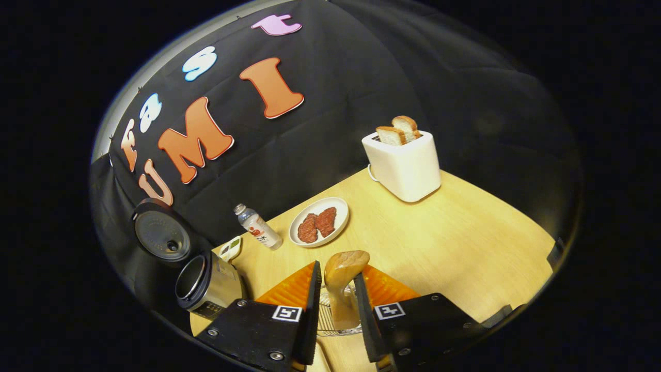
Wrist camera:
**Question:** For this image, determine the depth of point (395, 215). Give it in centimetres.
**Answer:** It's roughly 37.5 centimetres from the lens.

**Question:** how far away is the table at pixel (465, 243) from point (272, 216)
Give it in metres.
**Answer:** About 0.745 metres.

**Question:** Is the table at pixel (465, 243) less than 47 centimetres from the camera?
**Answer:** yes

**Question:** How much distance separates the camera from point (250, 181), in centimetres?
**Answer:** The depth is 63.5 centimetres.

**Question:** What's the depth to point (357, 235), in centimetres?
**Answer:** About 38.3 centimetres from the camera.

